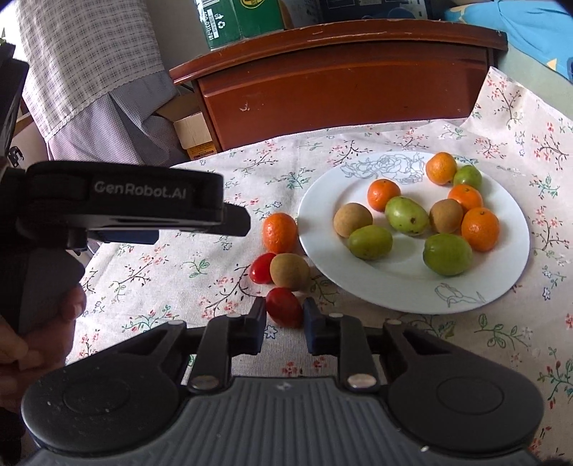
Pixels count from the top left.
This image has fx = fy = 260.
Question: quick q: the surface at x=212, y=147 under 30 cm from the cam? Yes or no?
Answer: no

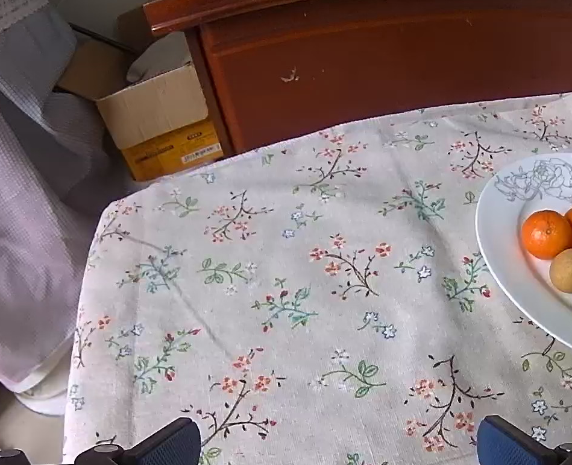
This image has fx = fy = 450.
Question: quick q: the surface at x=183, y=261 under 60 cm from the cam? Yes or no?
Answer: yes

